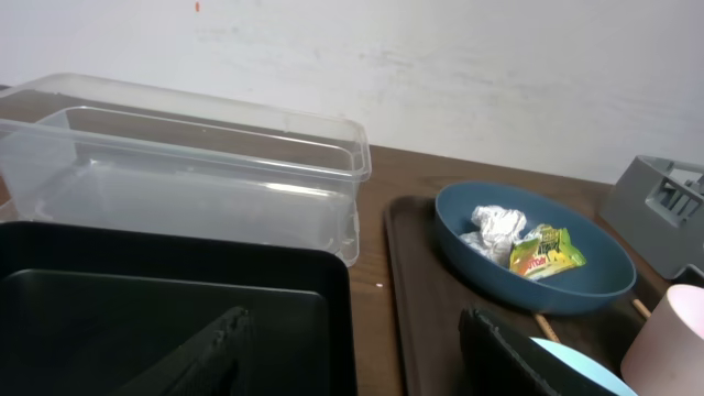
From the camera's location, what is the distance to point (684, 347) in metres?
0.241

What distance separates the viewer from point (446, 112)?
596mm

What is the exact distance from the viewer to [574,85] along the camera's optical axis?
579mm

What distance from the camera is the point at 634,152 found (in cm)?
64.5

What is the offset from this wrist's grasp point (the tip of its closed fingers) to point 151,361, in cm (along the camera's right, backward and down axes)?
(-13.5, -14.1, 7.5)

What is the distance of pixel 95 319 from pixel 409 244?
28.9cm

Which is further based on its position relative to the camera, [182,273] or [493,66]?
[493,66]

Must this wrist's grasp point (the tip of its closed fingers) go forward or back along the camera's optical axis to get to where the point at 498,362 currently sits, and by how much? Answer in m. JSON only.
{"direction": "back", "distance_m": 0.023}

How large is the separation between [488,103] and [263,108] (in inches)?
15.05

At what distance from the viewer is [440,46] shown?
54.3cm

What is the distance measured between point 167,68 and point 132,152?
1.073 ft

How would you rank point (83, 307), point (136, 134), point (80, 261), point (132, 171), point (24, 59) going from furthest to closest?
point (24, 59), point (136, 134), point (132, 171), point (80, 261), point (83, 307)

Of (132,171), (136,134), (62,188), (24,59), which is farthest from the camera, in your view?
(24,59)

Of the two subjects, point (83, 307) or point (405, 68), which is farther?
point (405, 68)

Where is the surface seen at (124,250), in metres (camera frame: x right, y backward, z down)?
(-0.185, -0.284, 0.041)

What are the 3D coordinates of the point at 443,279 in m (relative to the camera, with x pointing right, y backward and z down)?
(0.090, -0.361, 0.082)

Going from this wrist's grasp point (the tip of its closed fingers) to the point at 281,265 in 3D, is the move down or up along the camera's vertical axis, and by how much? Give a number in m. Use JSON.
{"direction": "down", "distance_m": 0.023}

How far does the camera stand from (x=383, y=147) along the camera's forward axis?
2.032 ft

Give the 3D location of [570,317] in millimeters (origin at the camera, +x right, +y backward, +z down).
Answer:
(213, -350, 117)

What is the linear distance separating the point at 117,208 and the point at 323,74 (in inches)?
13.71

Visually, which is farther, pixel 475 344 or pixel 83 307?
pixel 83 307

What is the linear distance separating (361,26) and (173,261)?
1.364 feet

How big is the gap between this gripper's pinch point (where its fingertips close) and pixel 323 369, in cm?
18.5

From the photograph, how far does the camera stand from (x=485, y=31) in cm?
53.4

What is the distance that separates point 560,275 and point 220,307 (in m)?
0.345

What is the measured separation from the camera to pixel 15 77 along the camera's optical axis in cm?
54.9

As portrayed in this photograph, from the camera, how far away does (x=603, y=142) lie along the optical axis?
63.3 cm
